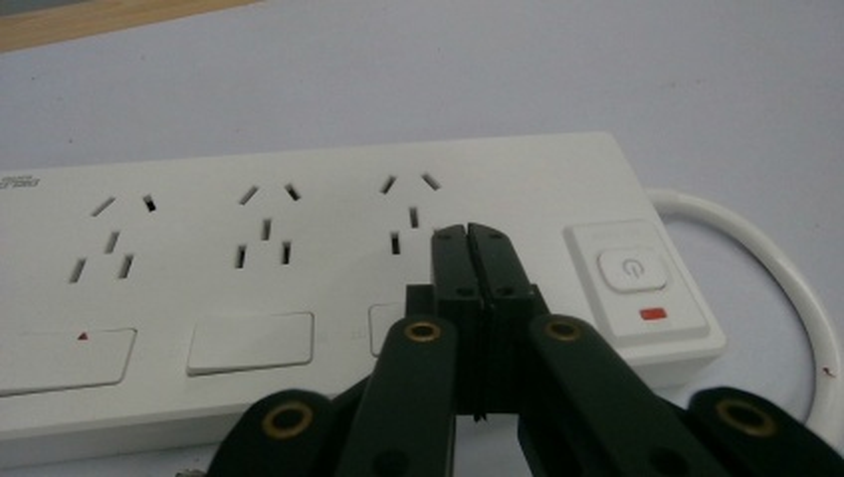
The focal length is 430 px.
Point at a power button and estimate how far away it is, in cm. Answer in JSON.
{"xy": [632, 267], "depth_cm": 12.2}
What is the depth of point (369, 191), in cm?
13.8
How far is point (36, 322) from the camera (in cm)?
10.9
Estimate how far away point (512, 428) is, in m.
0.109
